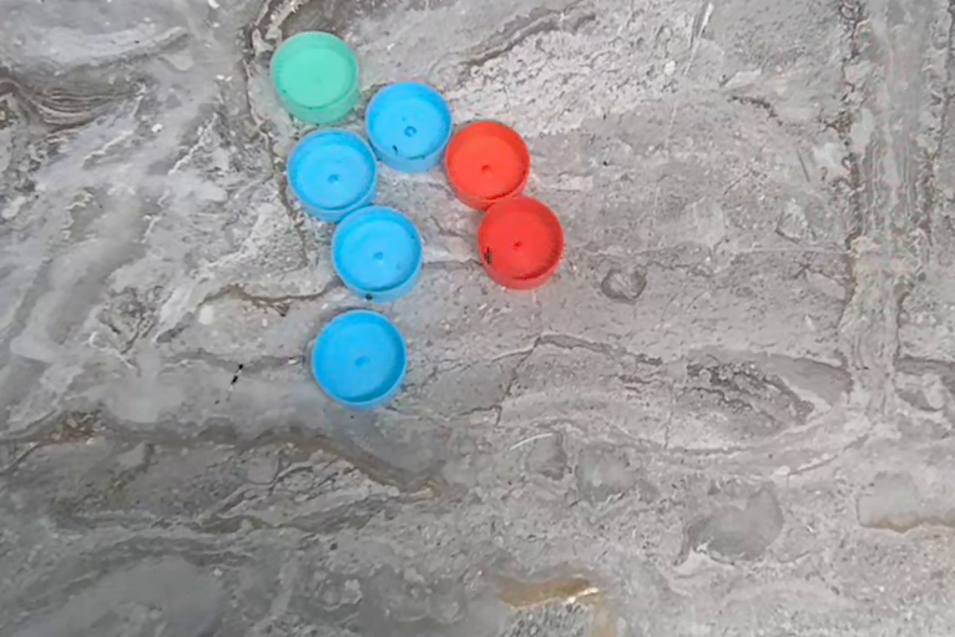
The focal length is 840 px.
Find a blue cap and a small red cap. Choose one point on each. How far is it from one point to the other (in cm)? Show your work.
Blue cap: pixel (360, 347), depth ≈ 24.2 cm
Small red cap: pixel (518, 227), depth ≈ 25.7 cm
Gap across the image ≈ 5.6 cm
Depth gap = 25.7 − 24.2 = 1.5 cm
Straight-line distance = √(gap across the image² + depth gap²) = √(5.6² + 1.5²) = 5.8 cm
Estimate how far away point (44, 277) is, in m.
0.24
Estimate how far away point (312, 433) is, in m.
0.24
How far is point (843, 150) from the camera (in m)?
0.29
